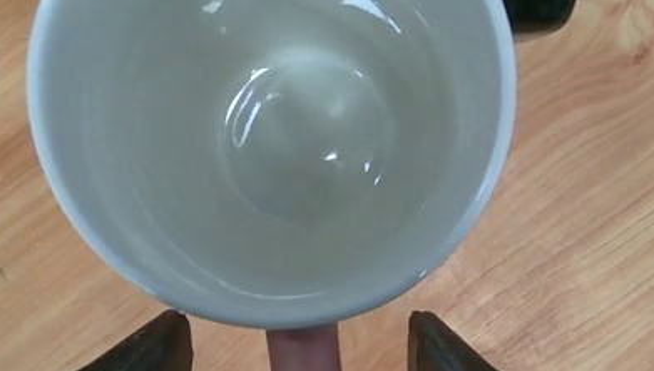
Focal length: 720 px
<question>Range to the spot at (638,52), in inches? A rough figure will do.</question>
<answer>Depth: 9 in.</answer>
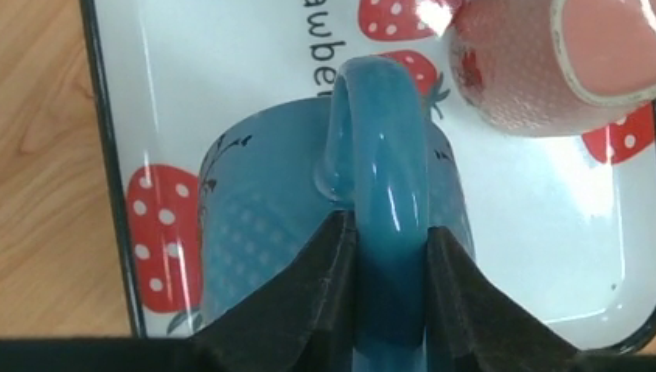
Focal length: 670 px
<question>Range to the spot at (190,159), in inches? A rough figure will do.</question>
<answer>Depth: 13 in.</answer>
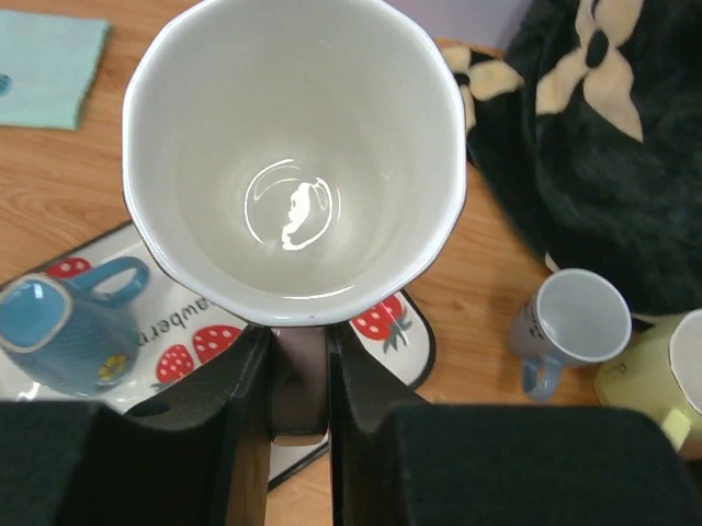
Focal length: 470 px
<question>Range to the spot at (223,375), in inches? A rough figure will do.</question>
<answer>Depth: 4 in.</answer>
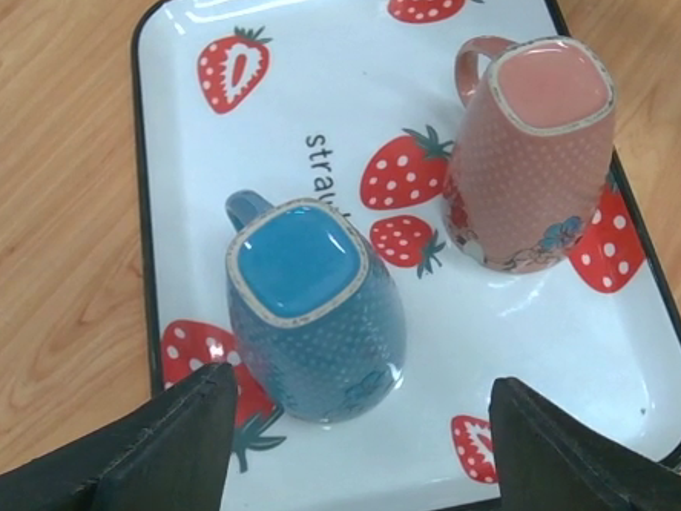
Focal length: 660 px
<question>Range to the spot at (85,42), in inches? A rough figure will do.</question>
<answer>Depth: 18 in.</answer>
